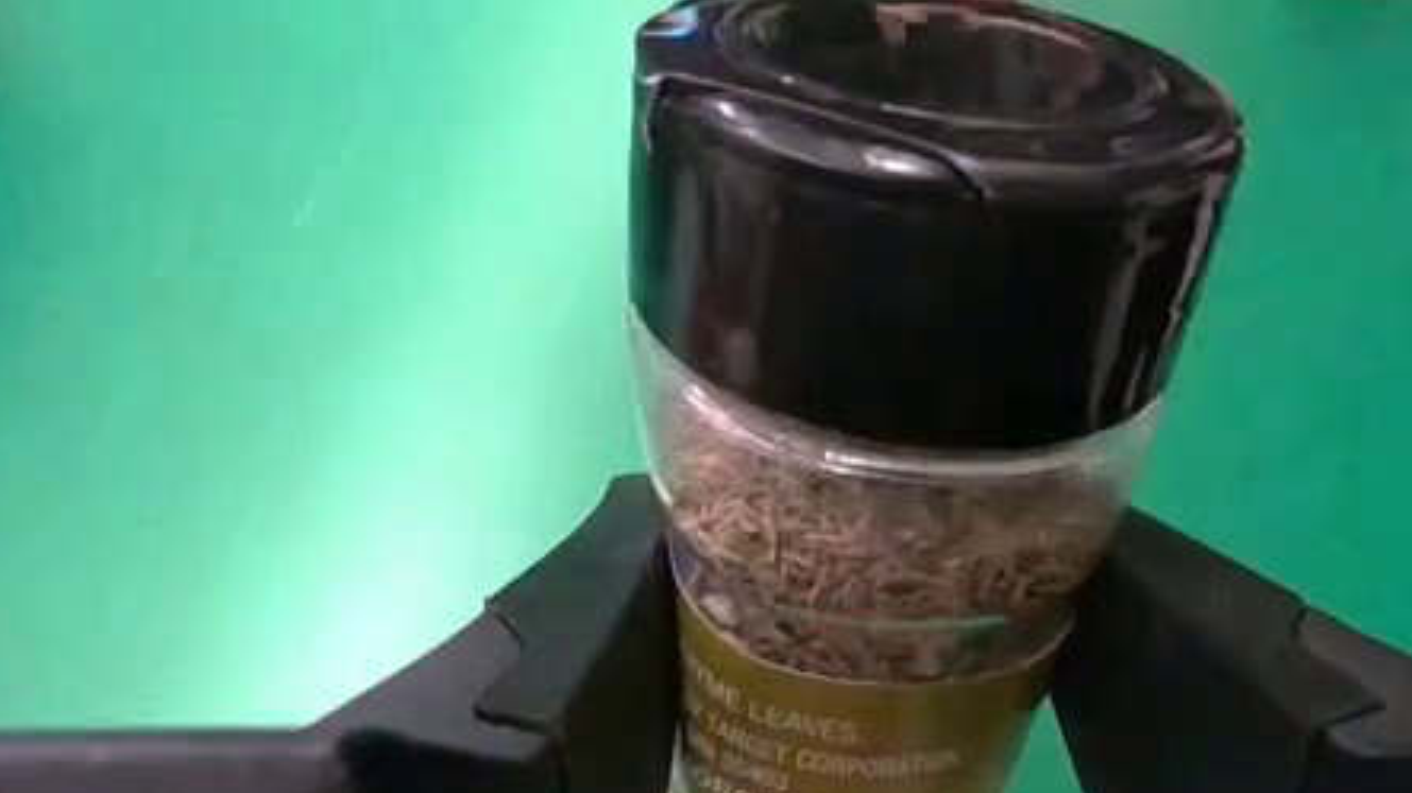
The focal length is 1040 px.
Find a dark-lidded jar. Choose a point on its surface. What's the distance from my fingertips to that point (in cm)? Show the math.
Where the fingertips would meet: pixel (854, 531), depth: about 11.0 cm
Dark-lidded jar: pixel (935, 164), depth: about 6.0 cm
Forward = object depth - fingertip depth = 6.0 - 11.0 = -5.0 cm
Right of the fingertips: about 0.0 cm
Down from the fingertips: about -3.0 cm
Total distance = sqrt(forward^2 + right^2 + down^2) = sqrt((-5.0)^2 + 0.0^2 + (-3.0)^2) = 5.8 cm
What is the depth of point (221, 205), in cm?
30.5
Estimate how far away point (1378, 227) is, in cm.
36.5
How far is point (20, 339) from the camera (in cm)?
28.1
